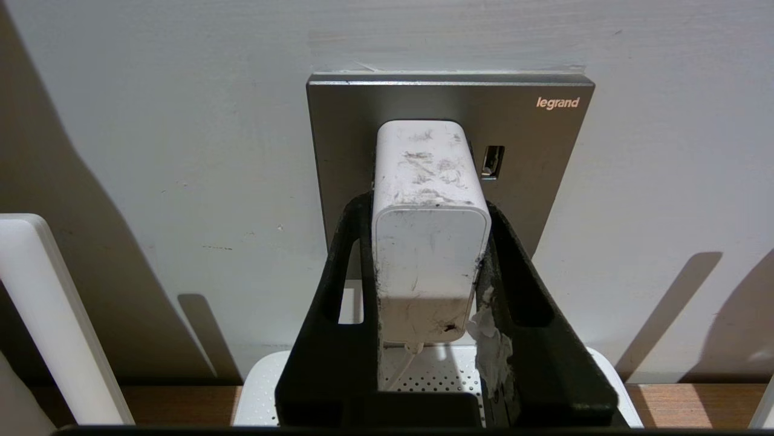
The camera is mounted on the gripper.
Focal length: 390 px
Seen from the camera, the square grey metallic wall socket lies at a depth of 0.12 meters.
The small white boxy scuffed adapter measures 0.03 meters across.
Based on the photo, the length of the small white boxy scuffed adapter is estimated at 0.07 meters.
Going straight from the square grey metallic wall socket at (517, 111) to the small white boxy scuffed adapter at (431, 221) covers 0.05 meters.
